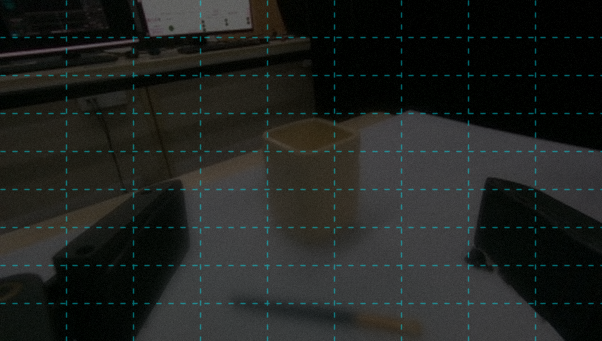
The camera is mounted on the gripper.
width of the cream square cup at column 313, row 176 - 0.10 m.
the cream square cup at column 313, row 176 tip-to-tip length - 0.14 m.
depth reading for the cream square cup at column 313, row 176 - 0.28 m.
